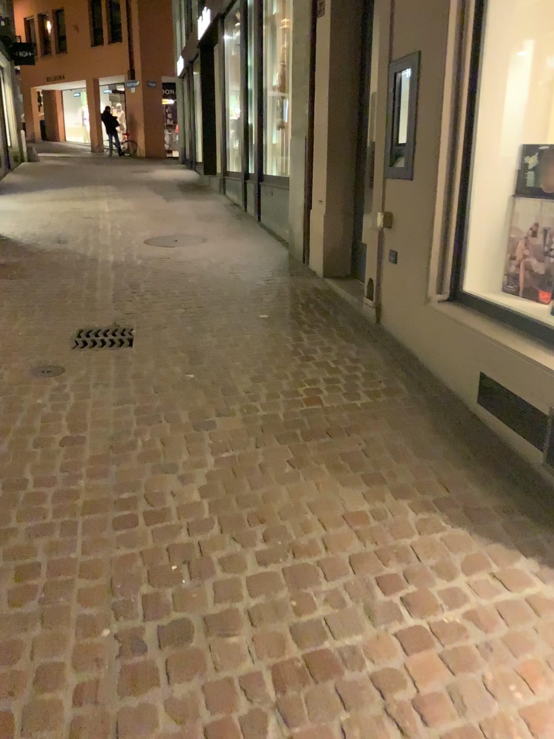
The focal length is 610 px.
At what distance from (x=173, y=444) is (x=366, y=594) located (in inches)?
45.2

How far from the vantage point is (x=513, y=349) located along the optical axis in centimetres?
256

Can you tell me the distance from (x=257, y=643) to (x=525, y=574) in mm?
841

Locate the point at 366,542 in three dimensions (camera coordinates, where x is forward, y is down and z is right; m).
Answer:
(2.01, 0.60, 0.30)

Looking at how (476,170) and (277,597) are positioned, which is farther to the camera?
(476,170)

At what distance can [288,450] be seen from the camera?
102 inches

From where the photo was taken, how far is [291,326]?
13.3ft

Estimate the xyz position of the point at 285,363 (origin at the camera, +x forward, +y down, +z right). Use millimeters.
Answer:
(3467, 13, 56)

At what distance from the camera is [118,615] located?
1.74 metres

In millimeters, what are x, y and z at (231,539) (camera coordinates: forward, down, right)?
(2045, 597, -151)

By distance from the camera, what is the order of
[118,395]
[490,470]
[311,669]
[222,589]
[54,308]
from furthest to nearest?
[54,308] > [118,395] > [490,470] > [222,589] > [311,669]

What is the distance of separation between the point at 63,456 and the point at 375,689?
5.18 ft

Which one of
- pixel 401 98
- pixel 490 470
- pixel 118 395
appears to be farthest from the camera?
pixel 401 98

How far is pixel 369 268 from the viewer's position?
4145mm

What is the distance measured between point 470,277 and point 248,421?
58.5 inches

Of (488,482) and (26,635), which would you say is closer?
(26,635)

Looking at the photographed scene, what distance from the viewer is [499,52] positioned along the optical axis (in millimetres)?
3020

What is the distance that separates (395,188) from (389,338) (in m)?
0.91

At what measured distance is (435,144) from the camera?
3.16 metres

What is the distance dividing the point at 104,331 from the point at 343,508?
237 centimetres

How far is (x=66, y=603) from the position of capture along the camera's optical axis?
177 centimetres

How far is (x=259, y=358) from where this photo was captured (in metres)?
3.55

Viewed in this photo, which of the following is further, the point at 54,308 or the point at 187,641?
the point at 54,308
